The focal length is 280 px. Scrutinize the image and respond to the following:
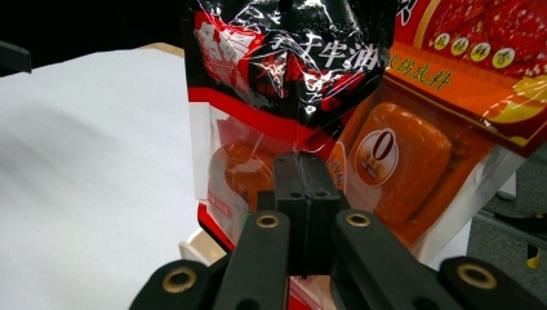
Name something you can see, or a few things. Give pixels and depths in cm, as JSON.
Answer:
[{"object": "big red packet", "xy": [453, 105], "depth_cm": 14.0}, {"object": "black-and-red pouch", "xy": [284, 71], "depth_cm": 9.5}]

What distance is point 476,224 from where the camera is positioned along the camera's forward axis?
3.873ft

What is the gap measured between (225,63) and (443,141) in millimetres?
113

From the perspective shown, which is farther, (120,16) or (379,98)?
(120,16)

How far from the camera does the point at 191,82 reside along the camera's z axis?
0.139 metres

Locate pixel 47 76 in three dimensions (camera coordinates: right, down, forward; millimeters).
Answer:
(-434, -150, 535)

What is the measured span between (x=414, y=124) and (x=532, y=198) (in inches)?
62.85

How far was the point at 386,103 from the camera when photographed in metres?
0.176

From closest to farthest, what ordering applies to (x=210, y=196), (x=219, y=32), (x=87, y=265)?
1. (x=219, y=32)
2. (x=210, y=196)
3. (x=87, y=265)

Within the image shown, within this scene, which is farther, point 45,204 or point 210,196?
point 45,204

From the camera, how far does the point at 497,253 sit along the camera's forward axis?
3.516 feet

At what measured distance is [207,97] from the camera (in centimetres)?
13.5

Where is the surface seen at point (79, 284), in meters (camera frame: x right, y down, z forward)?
(-0.163, 0.109, 0.234)

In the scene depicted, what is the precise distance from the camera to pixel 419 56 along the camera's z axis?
16.4cm

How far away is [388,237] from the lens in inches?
2.51

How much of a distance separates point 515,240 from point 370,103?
1357 mm

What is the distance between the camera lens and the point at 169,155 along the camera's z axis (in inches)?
14.65

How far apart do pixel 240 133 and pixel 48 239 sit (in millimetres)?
260
